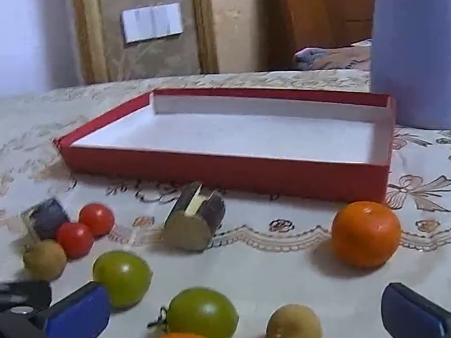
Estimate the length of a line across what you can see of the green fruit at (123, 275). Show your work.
Actual span ≈ 3.4 cm
Opposite edges: (107, 252), (140, 300)
Apparent span = sqrt((140 - 107)^2 + (300 - 252)^2) = 58 px
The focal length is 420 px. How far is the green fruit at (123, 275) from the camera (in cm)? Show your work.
Depth = focal length * actual span / apparent span = 420 * 3.4 / 58 = 24.6 cm
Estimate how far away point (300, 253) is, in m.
0.270
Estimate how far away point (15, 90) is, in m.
1.017
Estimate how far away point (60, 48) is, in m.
1.059
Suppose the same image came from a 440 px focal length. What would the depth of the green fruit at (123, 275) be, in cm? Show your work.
Depth = focal length * actual span / apparent span = 440 * 3.4 / 58 = 25.8 cm
